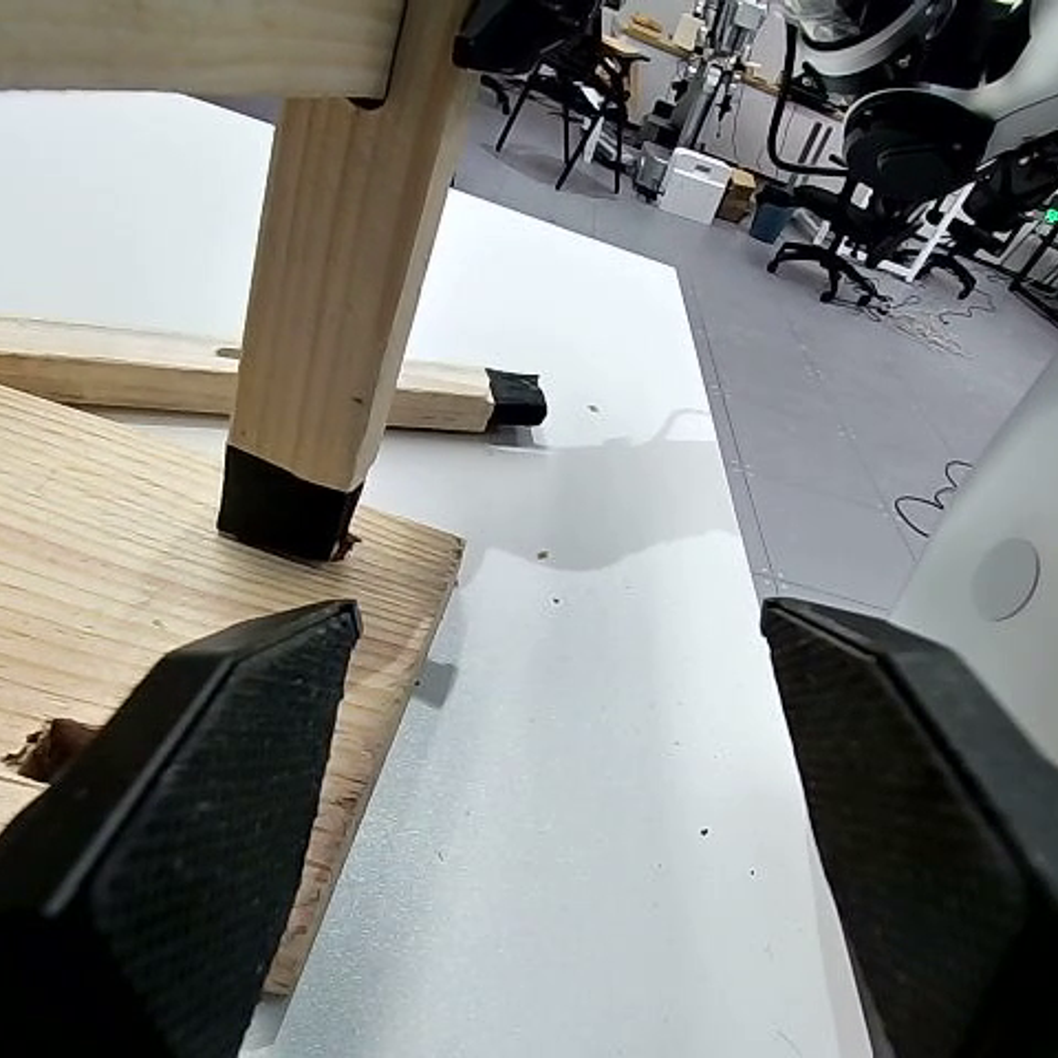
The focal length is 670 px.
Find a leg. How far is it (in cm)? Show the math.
Position in the image: (355, 192)
Edge pixels: (259, 246), (417, 289)
Span in pixels = sqrt((417 - 259)^2 + (289 - 246)^2) = 164 px
True span ≈ 4.1 cm
Distance from the camera = focal length * true span / span in pixels = 670 * 4.1 / 164 = 16.7 cm
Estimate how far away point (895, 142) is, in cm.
32.6
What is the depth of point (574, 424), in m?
0.383
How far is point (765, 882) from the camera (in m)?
0.208
